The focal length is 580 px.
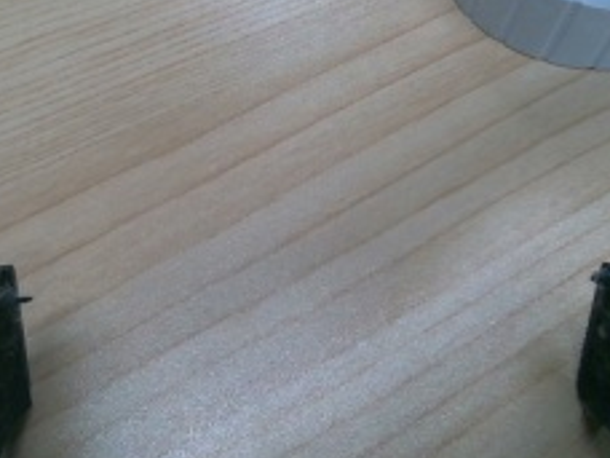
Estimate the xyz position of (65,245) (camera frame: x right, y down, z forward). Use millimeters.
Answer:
(-44, 3, 103)

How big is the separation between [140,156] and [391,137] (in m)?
0.051

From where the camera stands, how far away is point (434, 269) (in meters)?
0.108

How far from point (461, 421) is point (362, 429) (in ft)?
0.052

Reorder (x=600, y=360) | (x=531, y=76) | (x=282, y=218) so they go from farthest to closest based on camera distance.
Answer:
1. (x=531, y=76)
2. (x=282, y=218)
3. (x=600, y=360)

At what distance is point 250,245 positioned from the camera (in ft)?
0.351

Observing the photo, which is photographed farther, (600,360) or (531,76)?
(531,76)

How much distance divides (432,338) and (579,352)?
24 millimetres

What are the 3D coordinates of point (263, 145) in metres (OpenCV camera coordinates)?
(-0.009, -0.017, 0.118)

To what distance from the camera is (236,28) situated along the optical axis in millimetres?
134

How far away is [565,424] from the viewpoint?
0.096 metres

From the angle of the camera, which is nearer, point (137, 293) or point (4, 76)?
point (137, 293)

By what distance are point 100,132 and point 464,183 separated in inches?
2.90

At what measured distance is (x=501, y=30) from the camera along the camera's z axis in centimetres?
13.6

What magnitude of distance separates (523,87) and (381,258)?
0.054 meters

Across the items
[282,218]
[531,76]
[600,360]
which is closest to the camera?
[600,360]

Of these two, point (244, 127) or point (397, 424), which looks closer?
point (397, 424)

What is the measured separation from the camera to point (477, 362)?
100mm

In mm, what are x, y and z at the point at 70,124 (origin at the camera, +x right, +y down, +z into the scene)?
(-49, -22, 117)

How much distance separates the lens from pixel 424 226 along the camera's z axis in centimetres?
11.2

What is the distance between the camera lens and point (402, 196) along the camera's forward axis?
11.5 cm

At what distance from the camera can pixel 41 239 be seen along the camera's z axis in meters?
0.104

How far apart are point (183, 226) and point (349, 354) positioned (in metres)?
0.038
